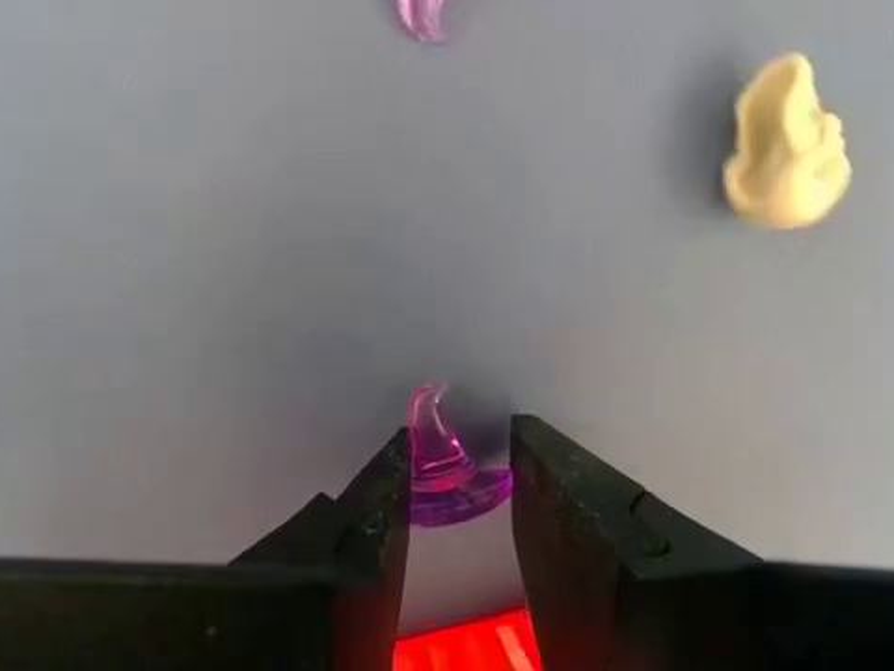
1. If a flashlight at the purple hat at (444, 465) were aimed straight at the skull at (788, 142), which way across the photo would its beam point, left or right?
right
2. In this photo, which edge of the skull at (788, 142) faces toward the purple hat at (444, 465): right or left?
left
